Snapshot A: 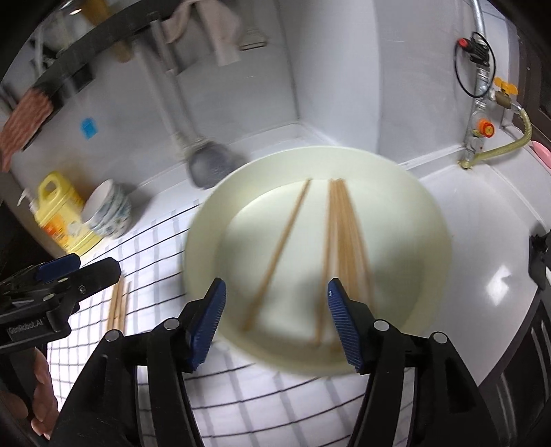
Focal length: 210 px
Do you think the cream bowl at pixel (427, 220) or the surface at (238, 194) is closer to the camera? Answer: The cream bowl at pixel (427, 220).
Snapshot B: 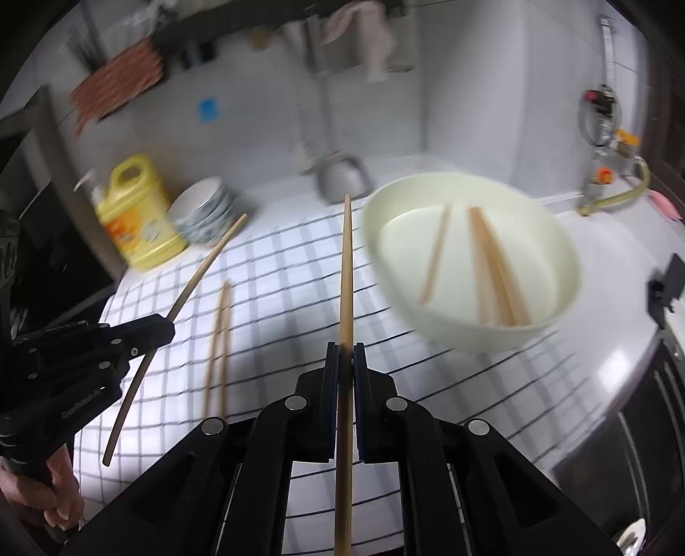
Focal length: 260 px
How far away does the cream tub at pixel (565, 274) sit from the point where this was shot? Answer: About 24.4 cm.
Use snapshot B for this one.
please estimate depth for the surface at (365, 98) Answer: About 41.4 cm.
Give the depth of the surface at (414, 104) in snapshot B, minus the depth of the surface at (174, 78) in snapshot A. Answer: 19.3 cm.
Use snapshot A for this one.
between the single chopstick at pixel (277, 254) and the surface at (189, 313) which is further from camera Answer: The single chopstick at pixel (277, 254).
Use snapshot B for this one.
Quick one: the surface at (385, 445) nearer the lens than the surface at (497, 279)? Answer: Yes.
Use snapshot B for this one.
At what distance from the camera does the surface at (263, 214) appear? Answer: About 49.1 cm.
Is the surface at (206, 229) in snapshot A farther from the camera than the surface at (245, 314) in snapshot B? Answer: No.
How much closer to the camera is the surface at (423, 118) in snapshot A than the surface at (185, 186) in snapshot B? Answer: 18.7 cm.
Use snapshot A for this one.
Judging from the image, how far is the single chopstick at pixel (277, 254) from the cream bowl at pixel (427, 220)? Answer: About 18.8 cm.
